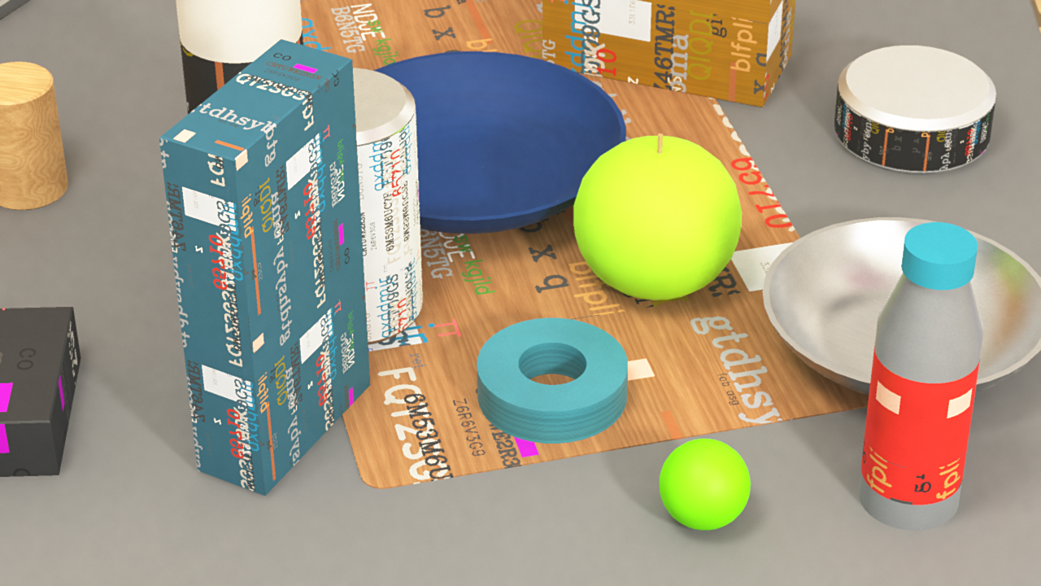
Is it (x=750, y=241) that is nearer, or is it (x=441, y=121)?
(x=750, y=241)

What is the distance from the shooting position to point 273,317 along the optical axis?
0.990 meters

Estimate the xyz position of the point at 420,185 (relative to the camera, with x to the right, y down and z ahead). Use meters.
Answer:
(-0.053, -0.057, 1.224)

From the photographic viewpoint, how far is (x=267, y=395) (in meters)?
1.005

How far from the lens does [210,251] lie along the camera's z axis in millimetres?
960

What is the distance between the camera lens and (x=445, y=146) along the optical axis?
125.5 cm

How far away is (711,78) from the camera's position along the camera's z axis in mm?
1293

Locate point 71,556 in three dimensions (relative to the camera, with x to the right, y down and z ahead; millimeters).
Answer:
(-195, 114, 1002)

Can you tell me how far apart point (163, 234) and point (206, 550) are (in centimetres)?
24.4

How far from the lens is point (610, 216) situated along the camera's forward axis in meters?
1.106

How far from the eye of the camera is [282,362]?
1.009 metres

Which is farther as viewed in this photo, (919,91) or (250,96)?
(919,91)

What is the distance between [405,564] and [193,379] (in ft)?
0.405

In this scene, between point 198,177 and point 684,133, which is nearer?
point 198,177

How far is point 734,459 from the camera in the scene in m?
0.998

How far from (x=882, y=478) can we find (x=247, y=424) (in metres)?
0.278

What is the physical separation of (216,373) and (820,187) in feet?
1.252
